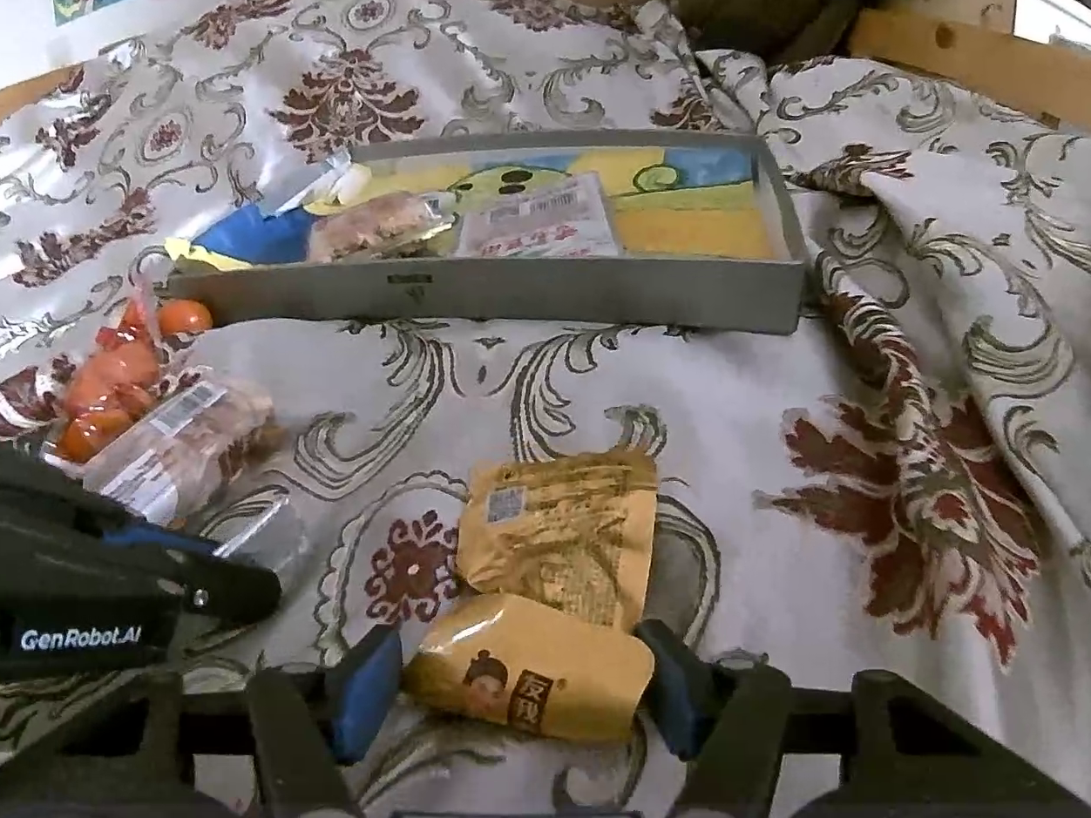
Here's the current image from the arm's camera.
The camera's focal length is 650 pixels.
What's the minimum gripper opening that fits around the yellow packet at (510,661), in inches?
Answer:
1.0 in.
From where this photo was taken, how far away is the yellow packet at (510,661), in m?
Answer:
0.122 m.
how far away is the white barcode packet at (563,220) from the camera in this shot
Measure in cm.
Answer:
34.4 cm.
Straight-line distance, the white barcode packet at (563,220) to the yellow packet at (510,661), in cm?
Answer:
28.9 cm.
